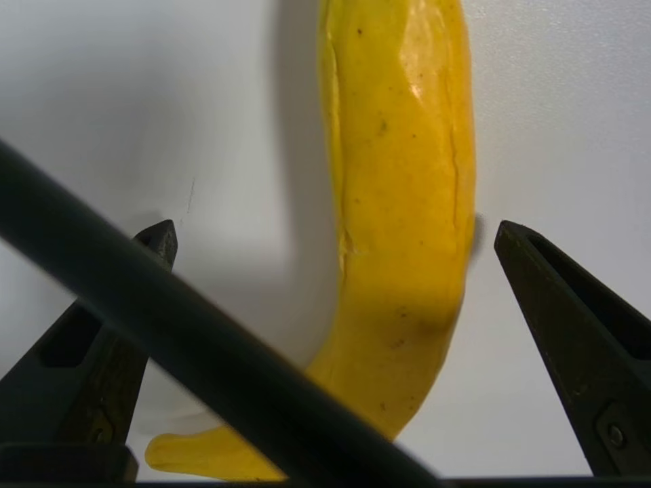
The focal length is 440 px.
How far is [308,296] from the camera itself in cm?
15.4

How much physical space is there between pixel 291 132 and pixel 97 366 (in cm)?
8.0

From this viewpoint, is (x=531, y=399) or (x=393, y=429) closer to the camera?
(x=393, y=429)

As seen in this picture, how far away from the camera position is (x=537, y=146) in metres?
0.13

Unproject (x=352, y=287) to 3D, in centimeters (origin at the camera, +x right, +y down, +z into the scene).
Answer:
(0.7, 1.1, 11.2)

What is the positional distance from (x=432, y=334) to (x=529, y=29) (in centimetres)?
8.1

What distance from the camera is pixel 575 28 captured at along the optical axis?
0.11 metres

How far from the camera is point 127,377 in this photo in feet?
0.27

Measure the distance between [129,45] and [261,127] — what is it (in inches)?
1.60

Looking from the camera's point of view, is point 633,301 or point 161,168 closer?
point 161,168

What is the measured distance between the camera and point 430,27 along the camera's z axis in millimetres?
85

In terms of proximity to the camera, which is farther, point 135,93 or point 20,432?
point 135,93

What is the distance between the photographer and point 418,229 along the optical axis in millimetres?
101

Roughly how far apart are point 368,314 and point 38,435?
7.5 cm

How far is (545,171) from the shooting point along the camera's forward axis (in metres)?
0.13

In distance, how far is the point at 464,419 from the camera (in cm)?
18.4

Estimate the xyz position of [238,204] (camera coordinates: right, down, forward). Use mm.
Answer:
(-28, -12, 137)

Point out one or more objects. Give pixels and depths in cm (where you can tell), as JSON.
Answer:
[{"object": "black cable", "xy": [141, 298]}, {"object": "banana", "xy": [401, 203], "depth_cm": 9.8}]
